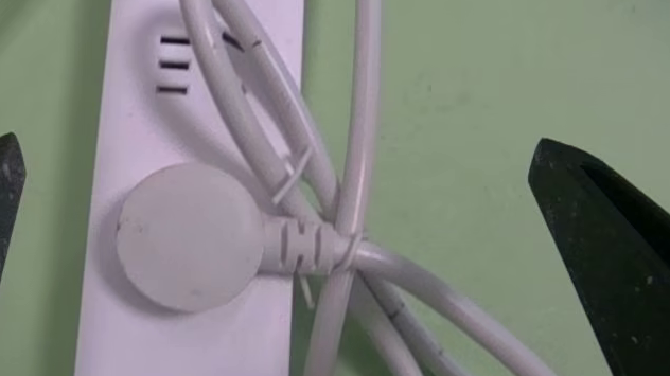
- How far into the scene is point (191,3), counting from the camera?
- Approx. 13.9cm.
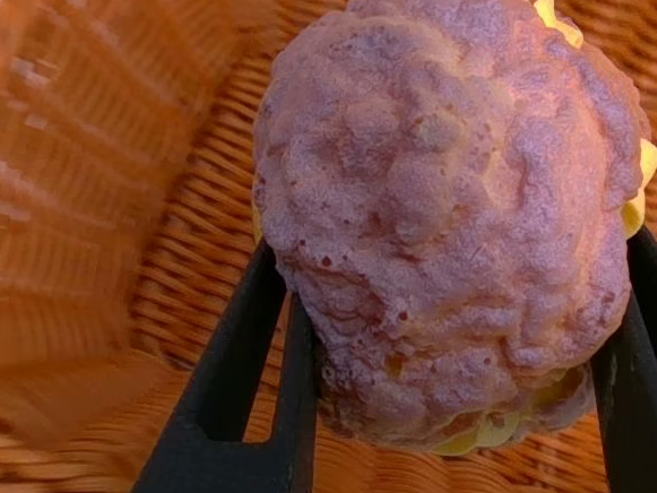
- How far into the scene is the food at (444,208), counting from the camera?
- Approx. 7.8cm.
